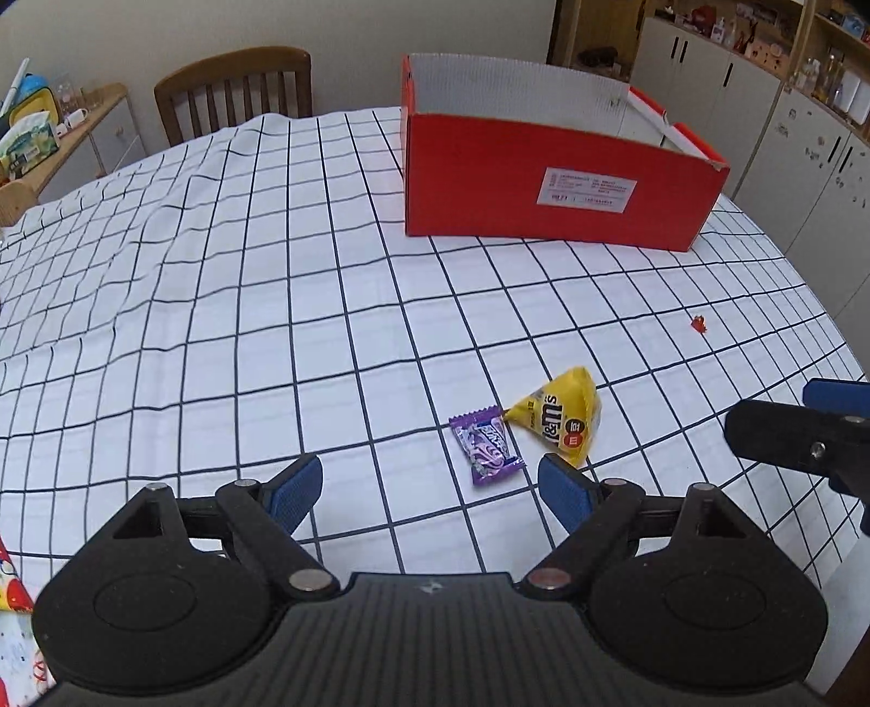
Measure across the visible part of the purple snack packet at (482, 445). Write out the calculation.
Real size ≈ 2.3 cm
Edge pixels: (465, 452), (506, 436)
Size in pixels = √((506 - 465)² + (452 - 436)²) = 44 px
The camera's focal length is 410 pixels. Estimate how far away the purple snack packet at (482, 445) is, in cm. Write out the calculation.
Distance = focal length × real size / size in pixels = 410 × 2.3 / 44 = 21.4 cm
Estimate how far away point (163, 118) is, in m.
0.767
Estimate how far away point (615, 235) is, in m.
0.314
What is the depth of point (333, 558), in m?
0.175
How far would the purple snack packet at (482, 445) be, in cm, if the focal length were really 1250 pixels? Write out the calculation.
Distance = focal length × real size / size in pixels = 1250 × 2.3 / 44 = 65.3 cm
